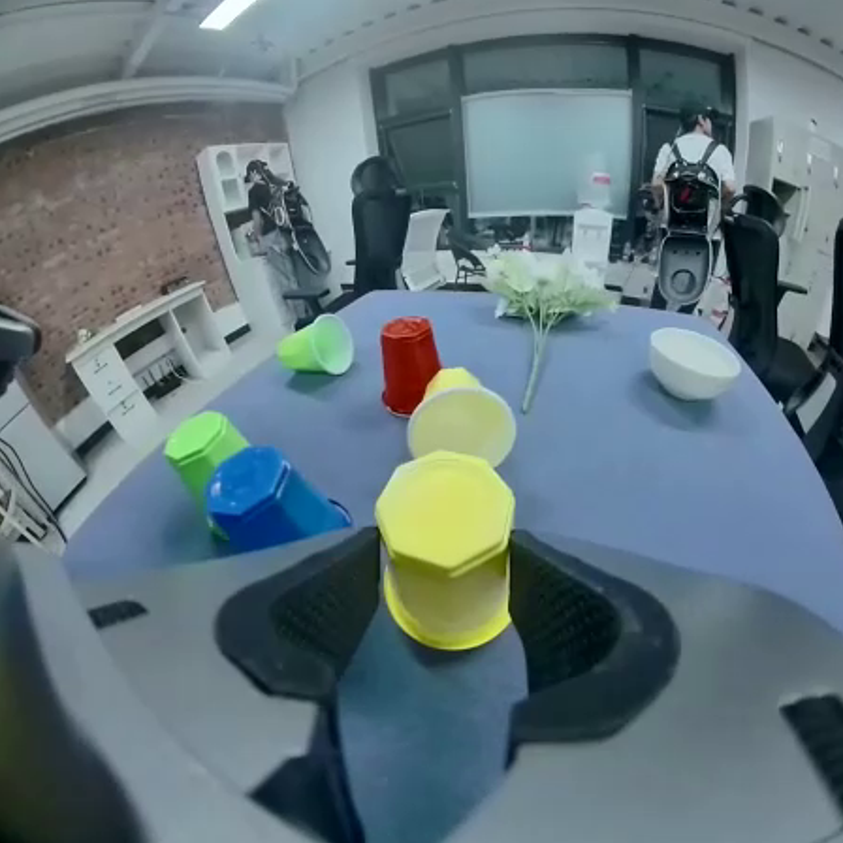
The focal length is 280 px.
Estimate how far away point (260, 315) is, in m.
2.640
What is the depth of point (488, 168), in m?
2.442
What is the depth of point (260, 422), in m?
0.285
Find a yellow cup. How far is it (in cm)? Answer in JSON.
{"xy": [445, 512], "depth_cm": 10.4}
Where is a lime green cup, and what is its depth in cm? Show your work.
Position in the image: (324, 347)
Opposite edges: (315, 320), (315, 371)
Apparent size = 371 - 320 = 51 px
Physical size ≈ 6.1 cm
Distance = focal length * physical size / apparent size = 280 * 6.1 / 51 = 33.5 cm
